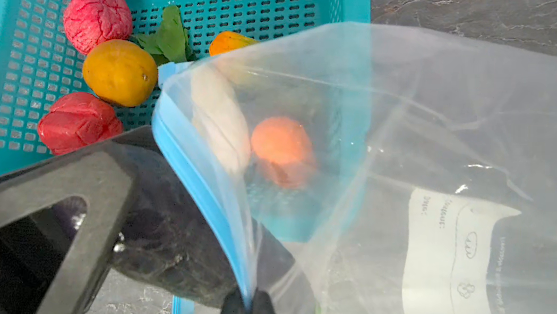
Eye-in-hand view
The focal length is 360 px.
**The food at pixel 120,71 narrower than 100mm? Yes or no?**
Yes

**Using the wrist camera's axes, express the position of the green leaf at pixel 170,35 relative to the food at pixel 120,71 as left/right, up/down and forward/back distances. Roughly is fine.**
Right: 40mm, up: 41mm, forward: 44mm

